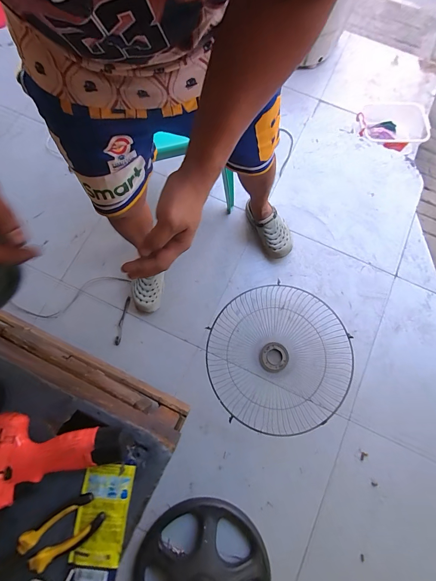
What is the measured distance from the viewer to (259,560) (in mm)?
953

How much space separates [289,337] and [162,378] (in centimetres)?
50.8

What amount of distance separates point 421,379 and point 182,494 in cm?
97.0

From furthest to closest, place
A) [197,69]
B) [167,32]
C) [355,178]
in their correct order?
[355,178] > [197,69] > [167,32]

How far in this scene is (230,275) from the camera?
4.075ft

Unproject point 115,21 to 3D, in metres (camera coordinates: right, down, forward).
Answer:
(-0.101, -0.264, 0.293)

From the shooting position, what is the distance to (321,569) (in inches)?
38.00

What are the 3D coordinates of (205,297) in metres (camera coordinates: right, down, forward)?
(-0.050, 0.027, 1.211)

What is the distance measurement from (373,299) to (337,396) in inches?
17.45

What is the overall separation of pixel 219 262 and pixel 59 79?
0.871m

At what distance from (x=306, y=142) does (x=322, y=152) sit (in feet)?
0.322

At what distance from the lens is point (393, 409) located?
1100 mm

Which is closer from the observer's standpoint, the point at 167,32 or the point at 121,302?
the point at 167,32

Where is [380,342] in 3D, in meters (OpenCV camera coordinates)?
(0.644, 0.205, 1.183)

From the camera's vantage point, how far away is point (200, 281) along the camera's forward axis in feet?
4.030

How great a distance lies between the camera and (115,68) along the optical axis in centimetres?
41.1

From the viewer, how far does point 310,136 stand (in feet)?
4.861

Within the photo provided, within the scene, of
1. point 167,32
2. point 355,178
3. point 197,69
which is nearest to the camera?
point 167,32

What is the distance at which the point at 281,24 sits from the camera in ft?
0.954

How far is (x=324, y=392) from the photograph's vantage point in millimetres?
1073

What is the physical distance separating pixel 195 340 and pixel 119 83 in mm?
866

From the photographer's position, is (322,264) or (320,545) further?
(322,264)

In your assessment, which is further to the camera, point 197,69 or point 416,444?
point 416,444
